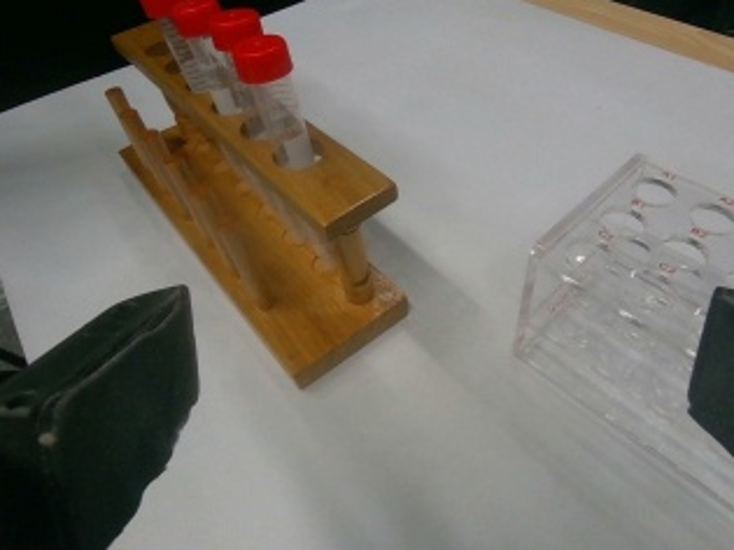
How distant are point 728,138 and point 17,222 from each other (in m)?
0.479

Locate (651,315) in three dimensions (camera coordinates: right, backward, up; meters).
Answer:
(0.095, -0.164, -0.014)

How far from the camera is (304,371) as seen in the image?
23.3cm

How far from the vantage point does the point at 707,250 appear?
0.585ft

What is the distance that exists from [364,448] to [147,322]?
0.533ft

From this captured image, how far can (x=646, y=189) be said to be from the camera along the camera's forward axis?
202mm

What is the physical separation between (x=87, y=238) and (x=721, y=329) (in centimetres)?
34.8

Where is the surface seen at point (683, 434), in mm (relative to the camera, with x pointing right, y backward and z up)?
(131, -202, -66)

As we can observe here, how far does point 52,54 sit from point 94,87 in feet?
1.976

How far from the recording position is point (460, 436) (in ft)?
0.710

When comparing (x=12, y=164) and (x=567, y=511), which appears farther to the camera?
(x=12, y=164)

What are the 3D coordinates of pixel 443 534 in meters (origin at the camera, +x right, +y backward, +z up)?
(0.030, -0.192, -0.100)

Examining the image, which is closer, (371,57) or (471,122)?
(471,122)

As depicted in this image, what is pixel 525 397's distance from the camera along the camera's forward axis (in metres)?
0.224

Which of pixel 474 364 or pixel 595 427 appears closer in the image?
pixel 595 427

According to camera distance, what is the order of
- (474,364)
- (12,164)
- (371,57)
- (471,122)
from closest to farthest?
1. (474,364)
2. (471,122)
3. (12,164)
4. (371,57)

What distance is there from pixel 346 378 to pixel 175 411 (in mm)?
164

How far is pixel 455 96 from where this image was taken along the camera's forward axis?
0.393 meters

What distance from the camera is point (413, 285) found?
0.275 metres

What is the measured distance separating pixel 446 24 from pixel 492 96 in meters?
0.137

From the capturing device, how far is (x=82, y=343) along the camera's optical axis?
2.74 inches

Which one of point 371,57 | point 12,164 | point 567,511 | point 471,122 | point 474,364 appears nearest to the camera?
point 567,511

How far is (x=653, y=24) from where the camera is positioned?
18.62 inches
